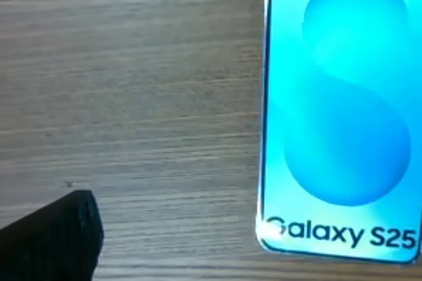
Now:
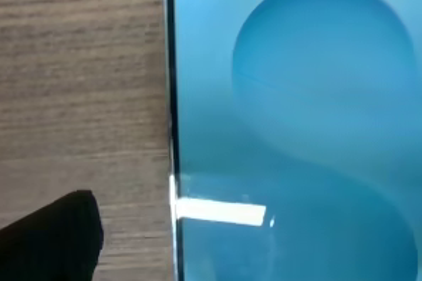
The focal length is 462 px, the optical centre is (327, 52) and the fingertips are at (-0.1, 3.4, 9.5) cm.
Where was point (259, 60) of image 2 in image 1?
[319, 19]
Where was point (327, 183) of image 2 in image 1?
[357, 96]
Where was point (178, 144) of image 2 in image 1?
[268, 70]
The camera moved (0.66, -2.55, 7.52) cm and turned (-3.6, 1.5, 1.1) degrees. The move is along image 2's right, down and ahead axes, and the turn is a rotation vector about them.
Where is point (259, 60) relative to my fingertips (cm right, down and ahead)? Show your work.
Same point in image 1: (319, 19)
Lens distortion: small
Corrected for the turn = (319, 19) rotated by (3.6, -1.5, -1.1) degrees = (306, -10)
Parallax in y = -10 - 60 = -70 px
Pixels from centre = -10 - 52 = -62 px
Depth = (focal length * move down - pixels from centre * move ahead) / parallax = (462 * (-2.55) - (-62) * 7.52) / (-70) = (-1178.1 - (-466.24)) / (-70) = -711.86 / (-70) = 10.2 cm
Right of the camera = (x - centre x) * depth / focal length = (259 - 327) * 10.2 / 462 = -1.5 cm
Down from the camera = (y - centre y) * depth / focal length = (60 - 52) * 10.2 / 462 = 0.2 cm
From the fingertips = (right, down, depth) - fingertips = (-1.5, 0.2, 10.2) - (-0.1, 3.4, 9.5) = (-1.4, -3.2, 0.7) cm
Between the fingers? no
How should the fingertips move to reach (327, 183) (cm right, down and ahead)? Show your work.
Same point in image 1: (357, 96)
Lens distortion: small
Corrected for the turn = (357, 96) rotated by (3.6, -1.5, -1.1) degrees = (345, 66)
Parallax in y = 66 - 183 = -117 px
Pixels from centre = 66 - 52 = 14 px
Depth = (focal length * move down - pixels from centre * move ahead) / parallax = (462 * (-2.55) - 14 * 7.52) / (-117) = (-1178.1 - 105.28) / (-117) = -1283.38 / (-117) = 11.0 cm
Right of the camera = (x - centre x) * depth / focal length = (327 - 327) * 11.0 / 462 = 0.0 cm
Down from the camera = (y - centre y) * depth / focal length = (183 - 52) * 11.0 / 462 = 3.1 cm
From the fingertips = (right, down, depth) - fingertips = (0.0, 3.1, 11.0) - (-0.1, 3.4, 9.5) = (0.1, -0.3, 1.5) cm
Between the fingers? maybe
